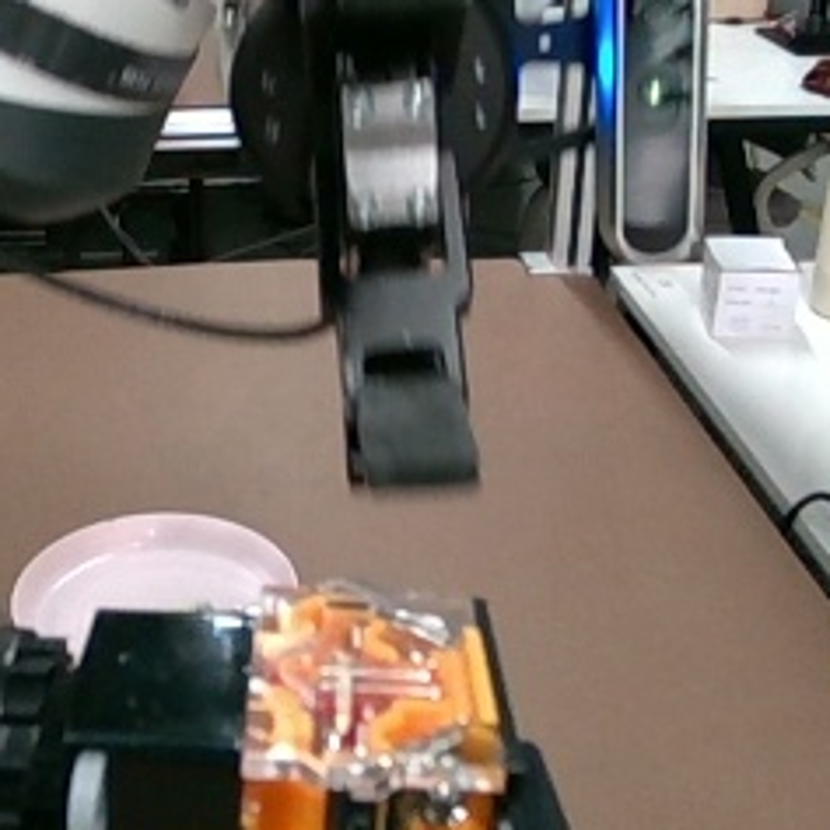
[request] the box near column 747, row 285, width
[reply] I'd estimate 0.3 feet.
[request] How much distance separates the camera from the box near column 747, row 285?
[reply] I'd say 4.3 feet.
